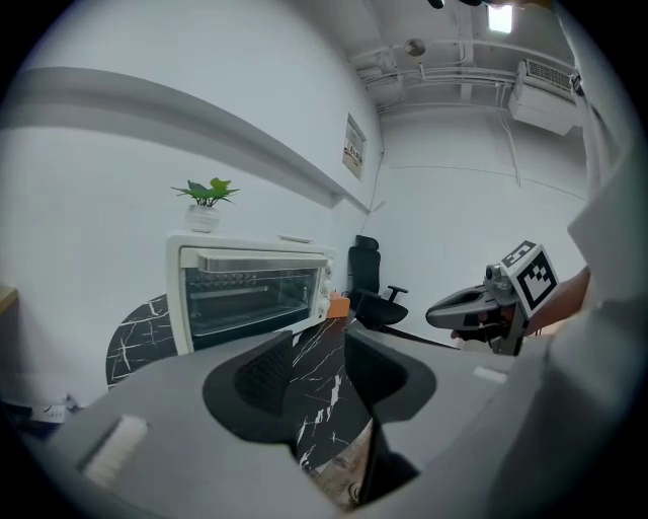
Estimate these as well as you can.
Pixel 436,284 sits 1440 millimetres from the camera.
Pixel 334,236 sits 1383 millimetres from the camera.
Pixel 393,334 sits 1684 millimetres from the camera.
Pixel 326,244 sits 1408 millimetres from the camera.
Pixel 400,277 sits 1680 millimetres from the camera.
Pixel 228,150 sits 594 millimetres from the camera.
